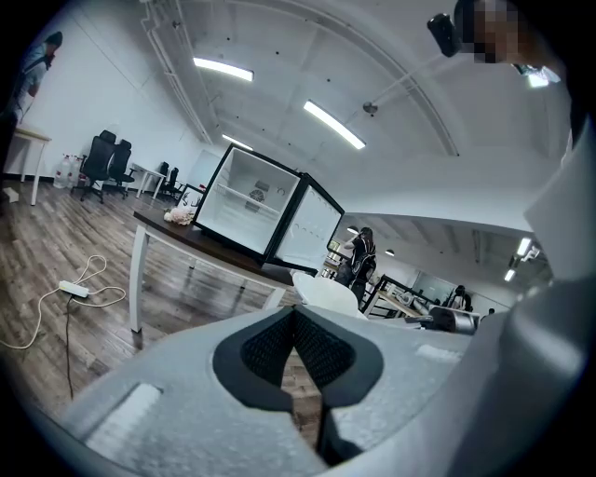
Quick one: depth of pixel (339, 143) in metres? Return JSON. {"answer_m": 3.28}
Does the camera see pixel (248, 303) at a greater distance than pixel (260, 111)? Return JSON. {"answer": false}
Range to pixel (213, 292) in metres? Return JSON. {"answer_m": 1.38}
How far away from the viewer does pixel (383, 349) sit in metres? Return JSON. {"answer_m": 0.05}
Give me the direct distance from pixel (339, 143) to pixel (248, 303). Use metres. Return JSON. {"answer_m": 4.11}
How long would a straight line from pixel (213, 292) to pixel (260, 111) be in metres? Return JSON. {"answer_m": 4.76}
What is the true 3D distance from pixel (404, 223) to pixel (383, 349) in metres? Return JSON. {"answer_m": 5.44}
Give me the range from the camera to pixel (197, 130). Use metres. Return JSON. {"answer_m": 3.87}
